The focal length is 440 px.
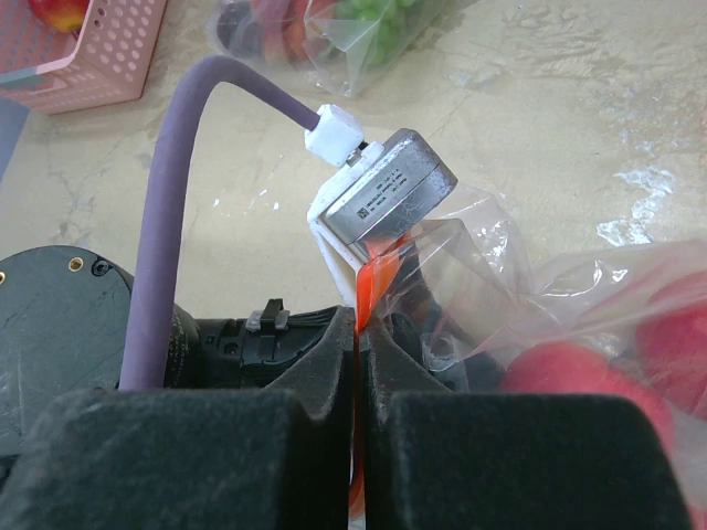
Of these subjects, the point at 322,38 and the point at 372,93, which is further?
the point at 372,93

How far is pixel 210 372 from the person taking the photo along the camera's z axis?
163 millimetres

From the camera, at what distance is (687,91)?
0.886 feet

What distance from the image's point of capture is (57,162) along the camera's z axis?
54.7 cm

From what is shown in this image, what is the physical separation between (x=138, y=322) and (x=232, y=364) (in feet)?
0.29

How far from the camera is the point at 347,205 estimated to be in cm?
14.4

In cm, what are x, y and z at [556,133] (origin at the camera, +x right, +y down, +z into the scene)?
(13.5, -9.5, 29.8)

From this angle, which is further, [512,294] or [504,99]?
[504,99]

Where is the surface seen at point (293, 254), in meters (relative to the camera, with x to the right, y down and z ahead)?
(-0.057, -0.014, 0.364)

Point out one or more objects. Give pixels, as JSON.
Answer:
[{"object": "bag", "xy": [485, 276]}]

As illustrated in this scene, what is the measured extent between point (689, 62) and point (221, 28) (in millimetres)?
370

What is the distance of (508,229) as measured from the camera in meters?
0.30

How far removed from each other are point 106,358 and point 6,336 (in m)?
0.03

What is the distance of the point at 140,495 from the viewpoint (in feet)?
0.10

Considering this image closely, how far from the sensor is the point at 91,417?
0.03 meters

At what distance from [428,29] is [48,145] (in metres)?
0.52

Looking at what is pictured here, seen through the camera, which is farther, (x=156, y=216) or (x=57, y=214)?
(x=57, y=214)

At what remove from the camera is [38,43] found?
0.57 metres
